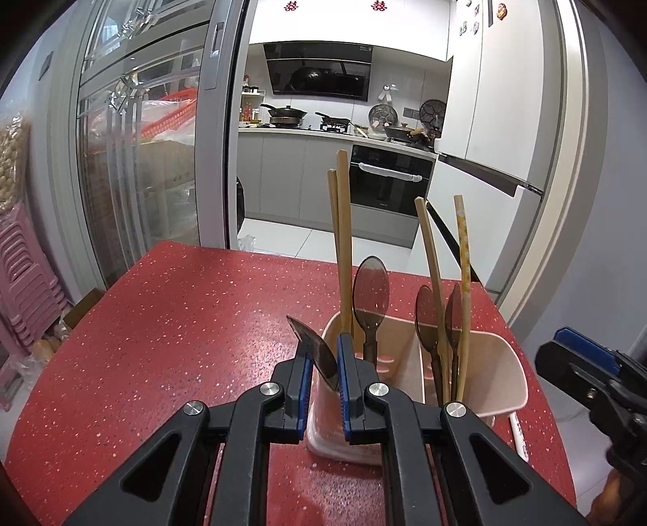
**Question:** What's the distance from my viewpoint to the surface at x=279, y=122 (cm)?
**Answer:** 173.1

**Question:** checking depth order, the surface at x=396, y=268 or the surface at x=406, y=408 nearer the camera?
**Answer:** surface at x=406, y=408

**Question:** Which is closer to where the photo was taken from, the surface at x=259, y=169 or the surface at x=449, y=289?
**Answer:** surface at x=449, y=289

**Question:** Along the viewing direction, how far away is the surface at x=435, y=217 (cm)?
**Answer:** 106.4

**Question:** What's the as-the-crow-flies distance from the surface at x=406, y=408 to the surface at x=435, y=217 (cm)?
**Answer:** 115.1

